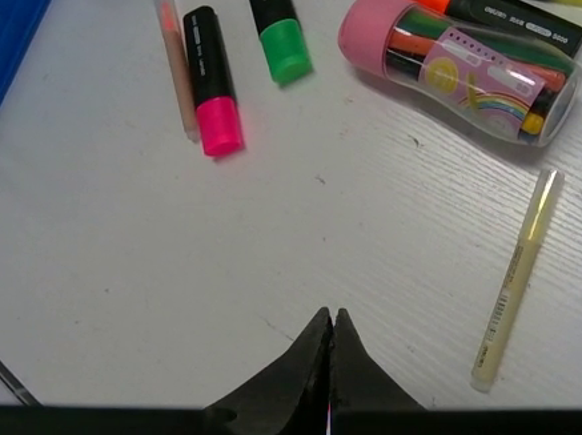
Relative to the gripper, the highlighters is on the left.
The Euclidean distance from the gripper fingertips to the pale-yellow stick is 146 millimetres.
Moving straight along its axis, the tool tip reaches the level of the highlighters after 251 millimetres.
